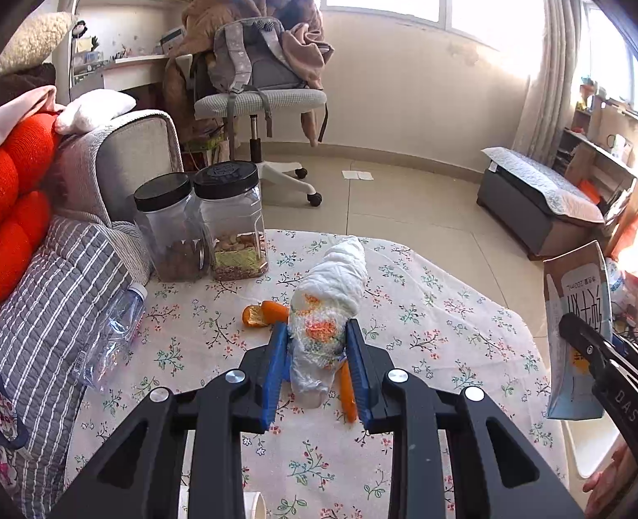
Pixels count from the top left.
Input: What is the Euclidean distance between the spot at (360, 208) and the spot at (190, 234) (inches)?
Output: 35.0 in
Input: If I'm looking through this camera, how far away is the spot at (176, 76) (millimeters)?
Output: 713 mm
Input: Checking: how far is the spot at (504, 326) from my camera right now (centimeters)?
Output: 32.6 cm
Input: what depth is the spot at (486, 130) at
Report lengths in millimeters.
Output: 1343 mm
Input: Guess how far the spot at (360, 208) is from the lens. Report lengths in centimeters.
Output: 112.7 cm
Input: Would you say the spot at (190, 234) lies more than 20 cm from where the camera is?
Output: Yes
